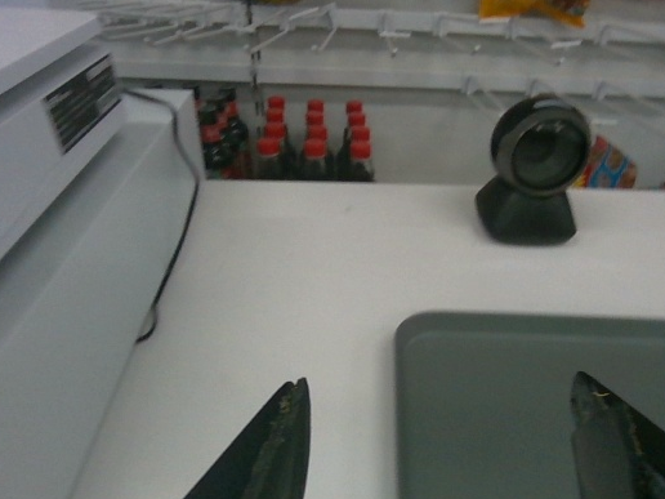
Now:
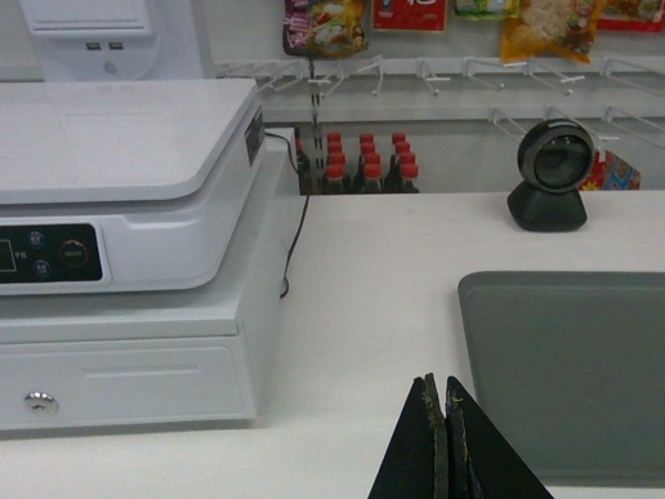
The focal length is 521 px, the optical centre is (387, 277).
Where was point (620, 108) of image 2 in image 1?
[614, 85]
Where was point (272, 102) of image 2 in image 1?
[202, 55]
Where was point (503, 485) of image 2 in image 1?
on the gripper
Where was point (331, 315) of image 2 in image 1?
[209, 372]
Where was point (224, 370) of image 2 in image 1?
out of view
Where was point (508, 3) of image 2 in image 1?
out of view
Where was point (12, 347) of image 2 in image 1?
out of view
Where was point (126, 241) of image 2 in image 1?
out of view
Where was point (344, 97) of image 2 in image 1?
[290, 53]
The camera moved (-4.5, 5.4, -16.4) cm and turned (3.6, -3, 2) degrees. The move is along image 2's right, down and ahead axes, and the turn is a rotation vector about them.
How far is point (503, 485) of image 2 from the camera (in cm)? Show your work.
Match in image 1: it moves with the camera, so can't triangulate
Estimated depth ≈ 7.1 cm
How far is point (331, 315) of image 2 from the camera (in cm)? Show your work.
Match in image 1: (209, 372)
Lens distortion: small
With the camera's turn undone = (209, 372) rotated by (-3.6, 3, -2) degrees = (241, 410)
Shift in y = 410 - 315 = 95 px
Pixels from centre = 410 - 277 = 133 px
Depth = (focal length * move down - pixels from centre * move ahead) / shift = (521 * 5.4 - 133 * (-16.4)) / 95 = (2813.4 - (-2181.2)) / 95 = 4994.6 / 95 = 52.6 cm
